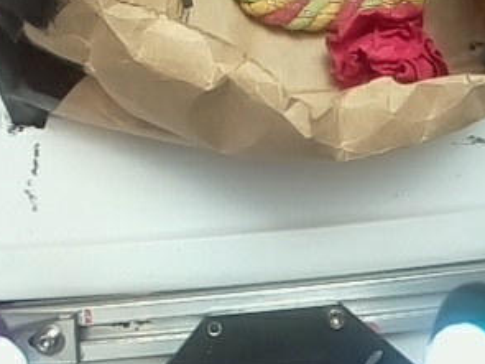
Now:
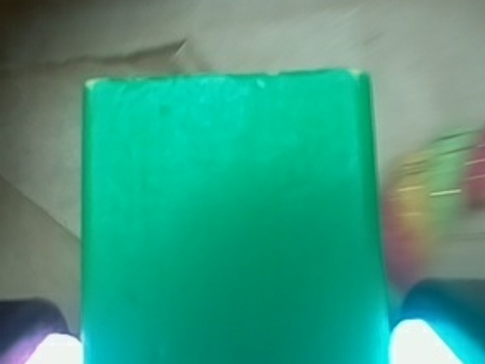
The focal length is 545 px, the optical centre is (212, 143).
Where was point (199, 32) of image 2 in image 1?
out of view
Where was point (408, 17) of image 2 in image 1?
out of view
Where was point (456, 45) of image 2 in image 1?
out of view
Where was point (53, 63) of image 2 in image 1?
out of view
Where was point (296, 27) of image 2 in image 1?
out of view
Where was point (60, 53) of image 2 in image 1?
out of view
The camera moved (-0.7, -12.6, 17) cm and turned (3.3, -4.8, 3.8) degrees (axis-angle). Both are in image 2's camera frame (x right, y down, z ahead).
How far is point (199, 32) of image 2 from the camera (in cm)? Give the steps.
Same point in image 1: out of view, so can't triangulate
Depth ≈ 13.9 cm
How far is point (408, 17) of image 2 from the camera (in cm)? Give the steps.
Same point in image 1: out of view, so can't triangulate
Depth ≈ 13.3 cm
